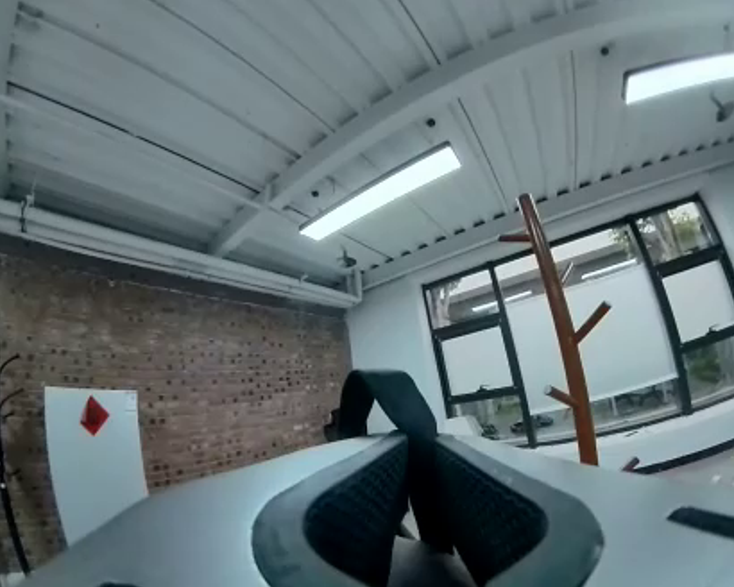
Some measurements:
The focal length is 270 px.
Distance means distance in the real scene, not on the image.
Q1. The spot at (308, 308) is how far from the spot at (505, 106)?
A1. approximately 279.1 cm

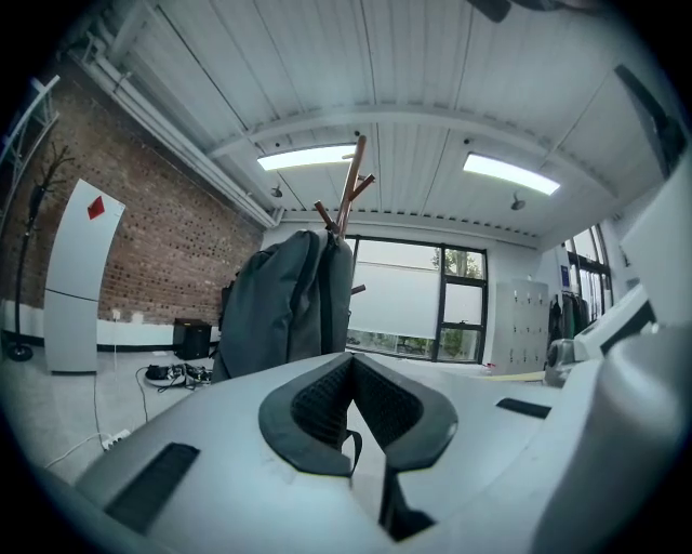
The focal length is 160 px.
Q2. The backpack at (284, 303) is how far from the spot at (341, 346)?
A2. approximately 8.7 cm

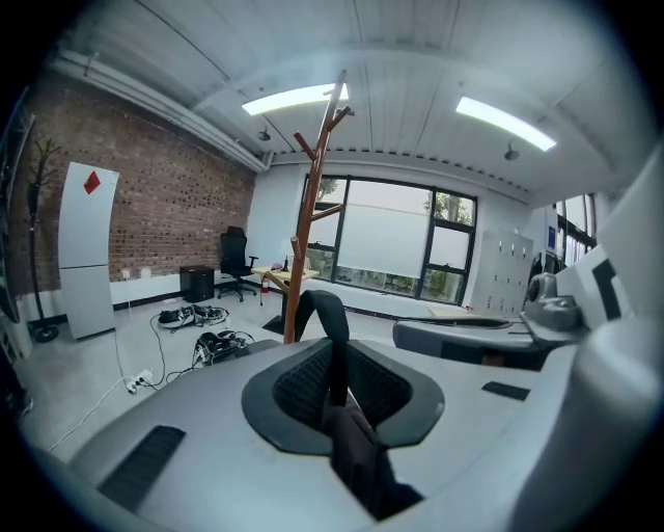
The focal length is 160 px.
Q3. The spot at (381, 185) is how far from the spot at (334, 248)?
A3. approximately 151.0 cm

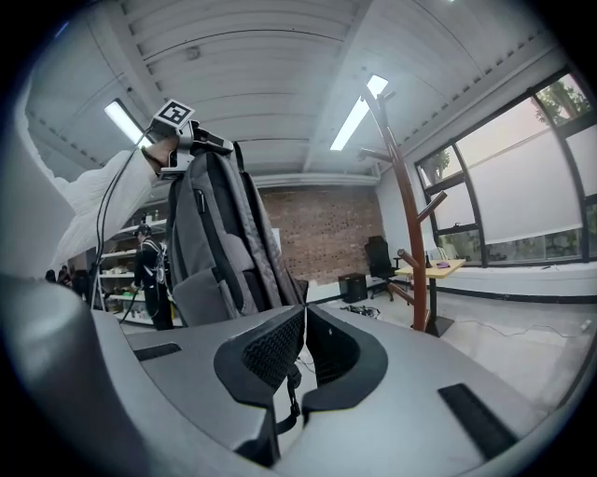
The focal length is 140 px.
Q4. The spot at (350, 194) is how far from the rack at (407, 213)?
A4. approximately 305.0 cm

